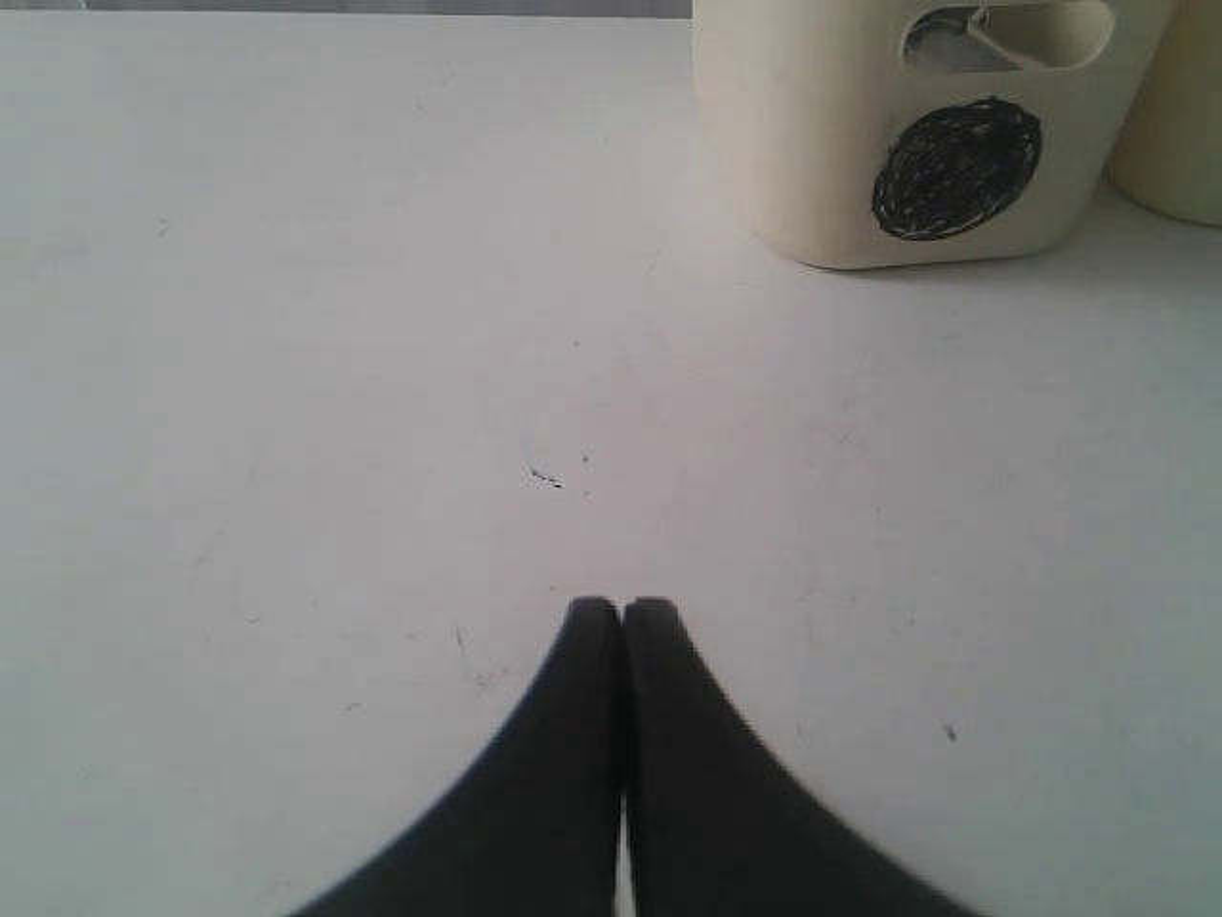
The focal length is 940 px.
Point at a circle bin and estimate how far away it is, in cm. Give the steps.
Pixel: (802, 174)
Edge pixels: (711, 135), (1117, 135)
Size in the image = 1117 - 711 = 406 px
True size ≈ 18.3 cm
Depth = focal length × true size / size in the image = 940 × 18.3 / 406 = 42.4 cm
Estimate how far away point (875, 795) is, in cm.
23.8
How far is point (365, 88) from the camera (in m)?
0.59
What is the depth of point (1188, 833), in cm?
23.0
